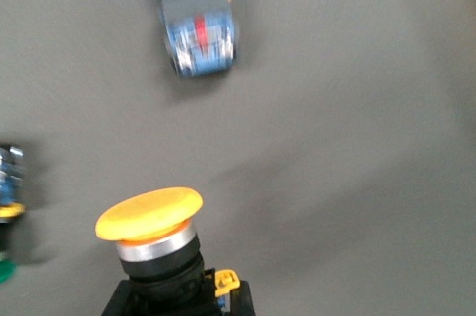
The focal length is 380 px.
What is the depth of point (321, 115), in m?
0.227
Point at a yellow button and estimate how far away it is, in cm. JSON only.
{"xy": [150, 215], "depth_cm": 12.7}
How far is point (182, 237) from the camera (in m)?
0.130
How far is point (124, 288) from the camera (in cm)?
15.2
